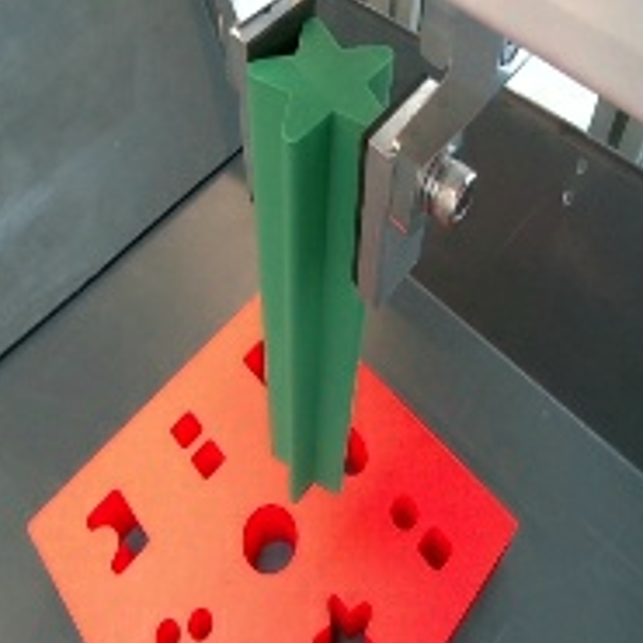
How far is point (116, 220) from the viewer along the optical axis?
1.693ft

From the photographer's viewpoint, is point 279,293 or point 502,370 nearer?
point 279,293

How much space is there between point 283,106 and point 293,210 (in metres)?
0.018

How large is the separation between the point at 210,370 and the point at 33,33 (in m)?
0.296

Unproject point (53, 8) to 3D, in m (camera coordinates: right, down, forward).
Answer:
(-0.246, -0.216, 0.487)

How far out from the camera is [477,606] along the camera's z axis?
37.0 centimetres

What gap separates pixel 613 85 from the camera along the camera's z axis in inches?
2.75

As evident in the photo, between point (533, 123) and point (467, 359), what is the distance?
0.153 meters

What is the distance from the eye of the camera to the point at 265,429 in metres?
0.379

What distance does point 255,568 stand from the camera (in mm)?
377

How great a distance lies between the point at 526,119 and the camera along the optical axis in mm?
383

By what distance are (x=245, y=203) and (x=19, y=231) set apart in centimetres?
21.0

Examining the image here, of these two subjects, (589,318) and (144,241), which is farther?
(144,241)

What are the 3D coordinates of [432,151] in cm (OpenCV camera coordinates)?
(2.1, -2.5, 10.5)

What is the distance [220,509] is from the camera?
0.352 meters

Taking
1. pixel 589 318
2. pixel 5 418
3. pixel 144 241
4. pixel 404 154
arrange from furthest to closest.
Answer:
pixel 144 241 > pixel 5 418 > pixel 589 318 > pixel 404 154

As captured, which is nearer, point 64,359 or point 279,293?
point 279,293

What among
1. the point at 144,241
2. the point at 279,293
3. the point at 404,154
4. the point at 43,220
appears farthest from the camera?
the point at 144,241

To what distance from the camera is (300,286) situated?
0.145 m

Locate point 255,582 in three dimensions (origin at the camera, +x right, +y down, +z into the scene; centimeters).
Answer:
(-4.1, 12.0, 33.0)

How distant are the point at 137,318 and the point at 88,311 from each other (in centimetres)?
4.8

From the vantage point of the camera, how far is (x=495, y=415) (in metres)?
0.437
